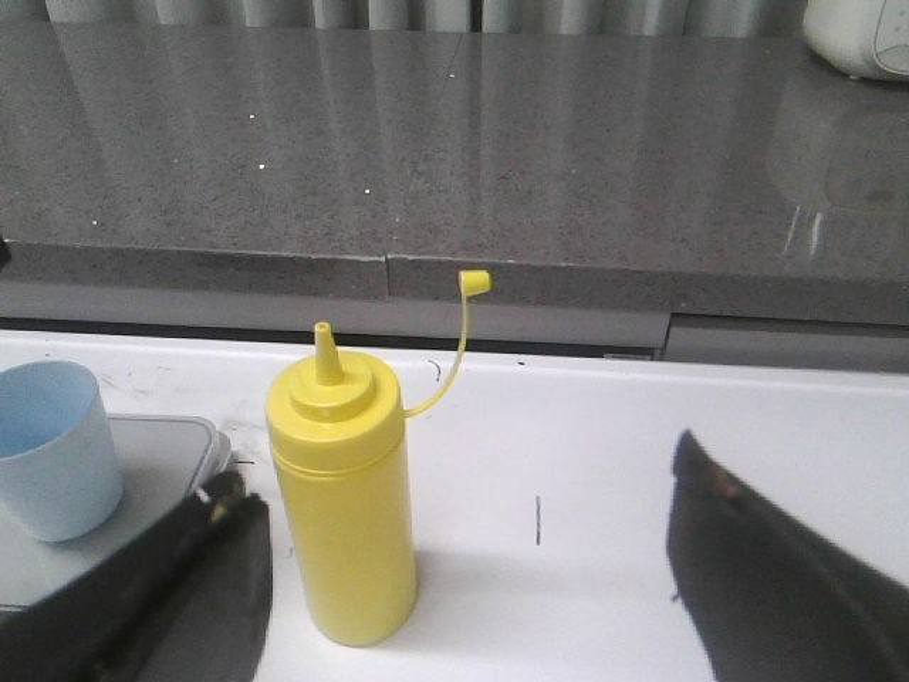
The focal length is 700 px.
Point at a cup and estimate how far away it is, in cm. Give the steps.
Position in the image: (61, 482)
Endpoints: (61, 361), (61, 540)
Apparent size = 540 - 361 = 179 px
Real size ≈ 9.8 cm
Depth = focal length * real size / apparent size = 700 * 9.8 / 179 = 38.3 cm
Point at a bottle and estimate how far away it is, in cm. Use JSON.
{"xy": [335, 411], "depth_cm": 29.3}
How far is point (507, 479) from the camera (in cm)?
48.1
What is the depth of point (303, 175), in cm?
64.7
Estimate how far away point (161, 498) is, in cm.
41.9
